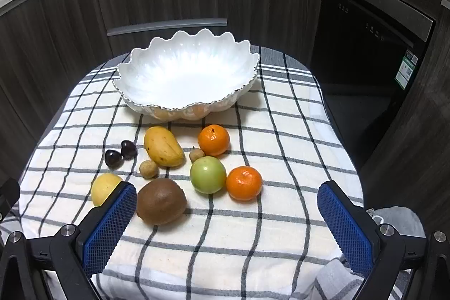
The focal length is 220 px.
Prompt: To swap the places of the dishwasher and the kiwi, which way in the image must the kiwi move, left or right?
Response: right

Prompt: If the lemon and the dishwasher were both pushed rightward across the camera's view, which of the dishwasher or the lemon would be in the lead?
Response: the dishwasher

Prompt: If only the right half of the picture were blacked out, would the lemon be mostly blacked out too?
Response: no

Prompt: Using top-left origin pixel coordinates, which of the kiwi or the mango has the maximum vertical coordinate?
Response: the kiwi

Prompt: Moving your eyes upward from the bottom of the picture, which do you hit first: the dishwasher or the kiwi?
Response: the kiwi

